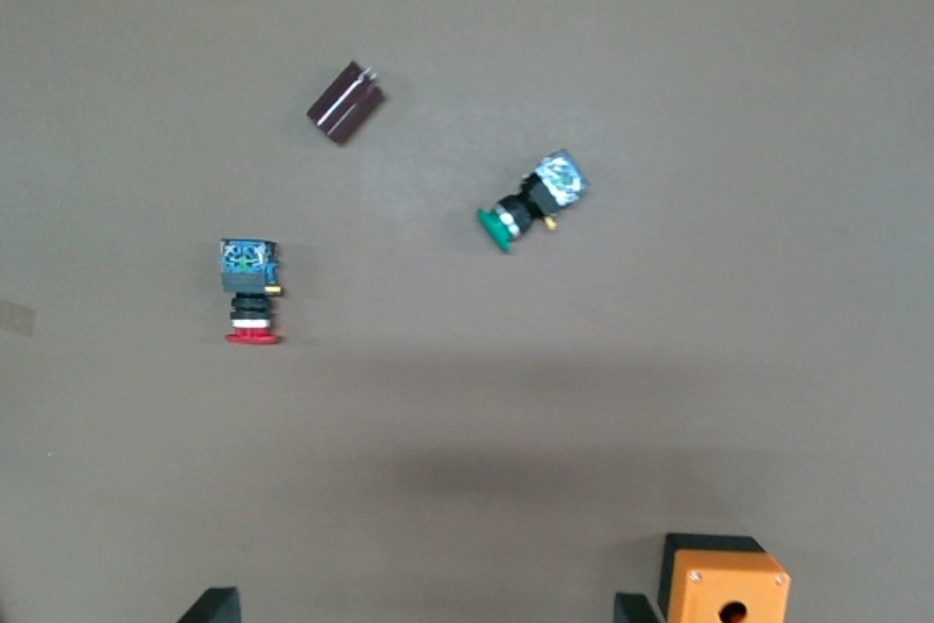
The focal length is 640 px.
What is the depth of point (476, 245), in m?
0.49
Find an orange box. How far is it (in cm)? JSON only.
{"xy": [723, 597], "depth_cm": 48.1}
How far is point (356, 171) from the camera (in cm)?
48.1
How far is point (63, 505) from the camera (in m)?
0.54
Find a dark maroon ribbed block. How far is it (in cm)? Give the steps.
Position in the image: (351, 97)
Edge pixels: (321, 131), (373, 73)
Span in the image = √((373 - 321)² + (131 - 73)²) = 78 px
Actual span ≈ 5.4 cm
Depth = focal length × actual span / span in the image = 640 × 5.4 / 78 = 44.3 cm
